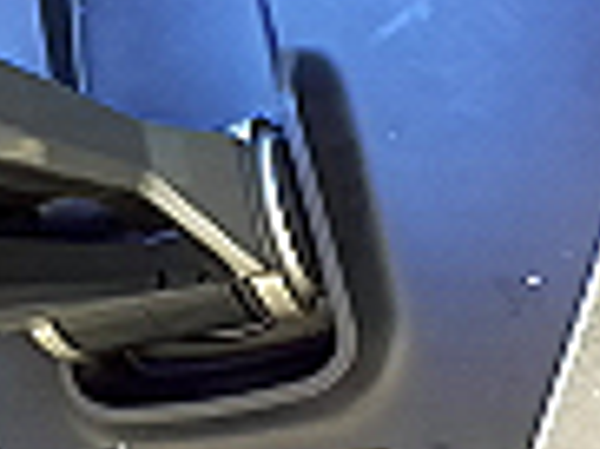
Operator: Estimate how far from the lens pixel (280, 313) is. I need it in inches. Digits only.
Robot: 13.3
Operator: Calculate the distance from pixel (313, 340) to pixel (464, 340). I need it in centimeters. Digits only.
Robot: 8.9
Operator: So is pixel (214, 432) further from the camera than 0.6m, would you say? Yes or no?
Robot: no
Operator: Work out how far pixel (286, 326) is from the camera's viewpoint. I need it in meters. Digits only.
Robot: 0.363
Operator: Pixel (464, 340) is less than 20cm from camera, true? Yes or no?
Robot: no
